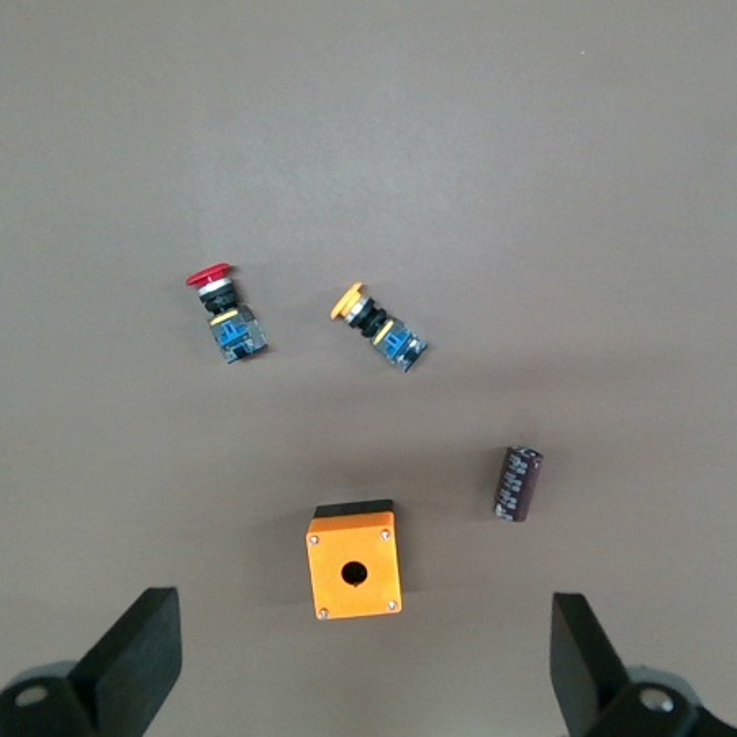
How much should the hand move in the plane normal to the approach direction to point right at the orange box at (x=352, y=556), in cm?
3.6 centimeters left; 12.7 centimeters down.
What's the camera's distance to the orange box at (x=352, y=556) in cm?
51.8 centimeters.
